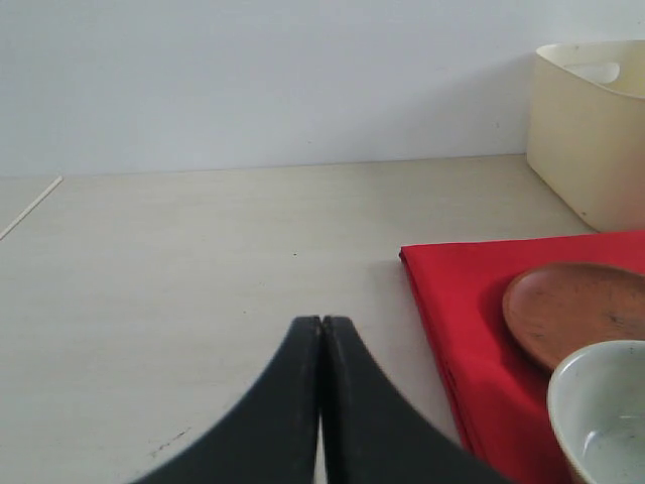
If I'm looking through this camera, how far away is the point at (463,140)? It's roughly 26 inches from the lens.
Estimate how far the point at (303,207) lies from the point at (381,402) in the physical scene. 20 inches or so.
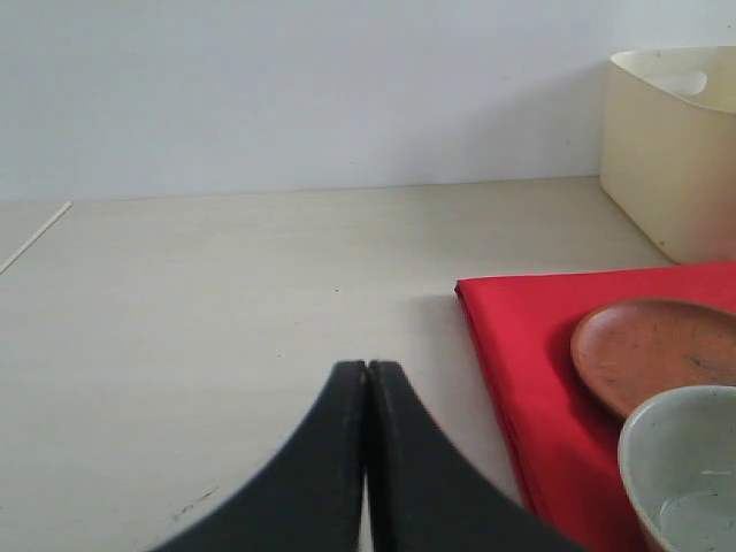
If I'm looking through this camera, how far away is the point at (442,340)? It's roughly 17 inches from the lens.
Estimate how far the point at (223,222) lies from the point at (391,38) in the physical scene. 10 inches or so.
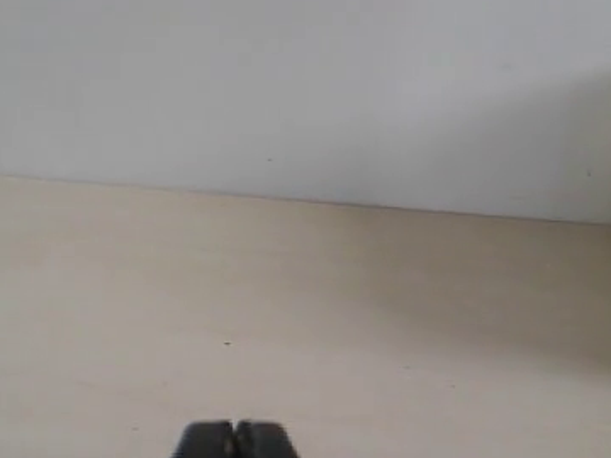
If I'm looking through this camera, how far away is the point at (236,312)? It's roughly 21 inches from the lens.
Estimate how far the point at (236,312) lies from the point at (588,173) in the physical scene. 13 inches or so.
